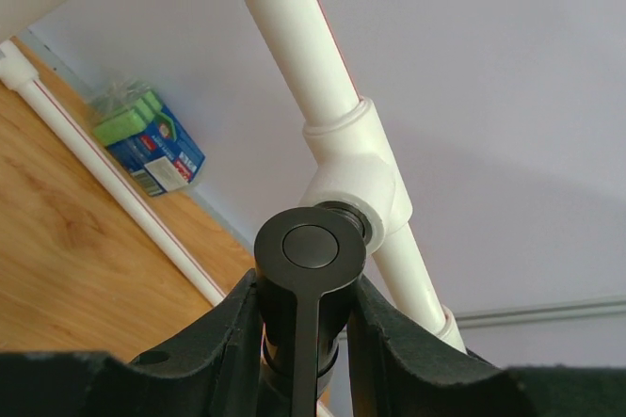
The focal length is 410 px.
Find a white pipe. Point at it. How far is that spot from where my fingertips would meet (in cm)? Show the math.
Where the fingertips would meet: at (307, 277), depth ≈ 14.9 cm
White pipe: at (291, 21), depth ≈ 13.5 cm
Ahead = object depth - fingertip depth = 13.5 - 14.9 = -1.4 cm
Right of the fingertips ≈ -0.5 cm
Down from the fingertips ≈ -8.7 cm
Straight-line distance = √(ahead² + right² + down²) = √((-1.4)² + (-0.5)² + (-8.7)²) = 8.8 cm
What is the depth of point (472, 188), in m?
0.618
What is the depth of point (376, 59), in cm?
47.1
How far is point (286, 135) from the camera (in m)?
0.566
